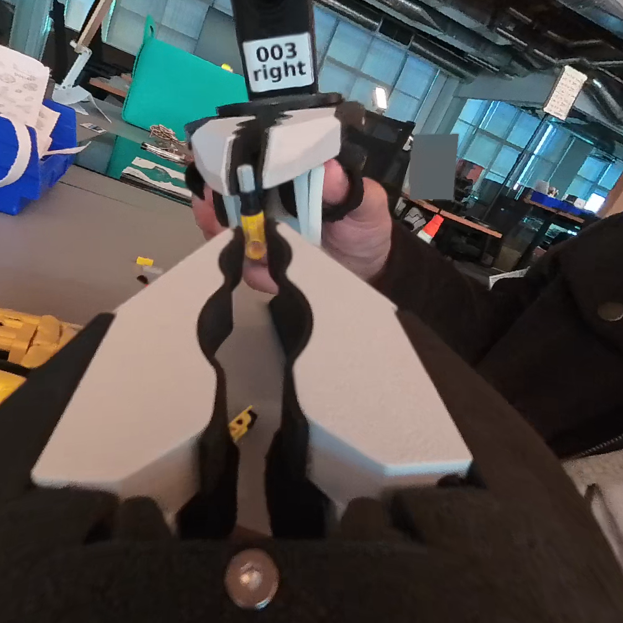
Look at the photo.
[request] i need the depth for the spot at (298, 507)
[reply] About 27.2 cm.
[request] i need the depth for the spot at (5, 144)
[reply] About 39.3 cm.
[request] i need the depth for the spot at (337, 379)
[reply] About 8.2 cm.
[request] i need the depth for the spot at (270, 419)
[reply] About 34.5 cm.
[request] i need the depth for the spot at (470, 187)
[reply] About 447.5 cm.
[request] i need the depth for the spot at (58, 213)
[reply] About 49.4 cm.
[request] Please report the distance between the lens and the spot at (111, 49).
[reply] About 423.8 cm.
